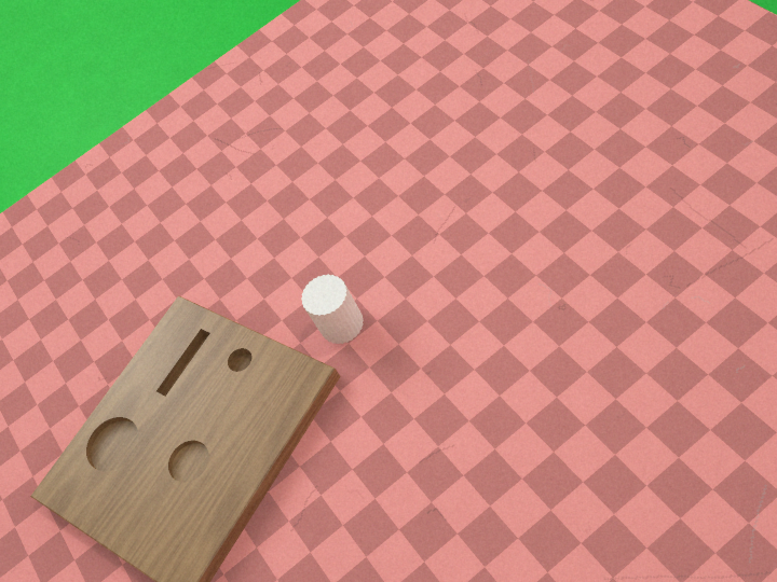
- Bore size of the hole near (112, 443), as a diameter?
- About 0.9 in
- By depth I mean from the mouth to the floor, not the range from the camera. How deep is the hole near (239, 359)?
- About 0.2 in
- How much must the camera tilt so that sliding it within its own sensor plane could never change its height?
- About 35°
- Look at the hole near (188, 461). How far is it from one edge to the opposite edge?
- About 0.7 in
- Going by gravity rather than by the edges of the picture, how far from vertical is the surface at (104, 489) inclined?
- About 90°
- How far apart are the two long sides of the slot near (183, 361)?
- About 0.2 in
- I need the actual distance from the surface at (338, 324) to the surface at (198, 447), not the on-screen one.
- About 2.9 in
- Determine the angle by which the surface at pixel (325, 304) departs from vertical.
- About 90°
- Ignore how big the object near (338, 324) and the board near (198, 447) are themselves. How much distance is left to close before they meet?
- About 0.4 in
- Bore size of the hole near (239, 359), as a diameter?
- About 0.4 in
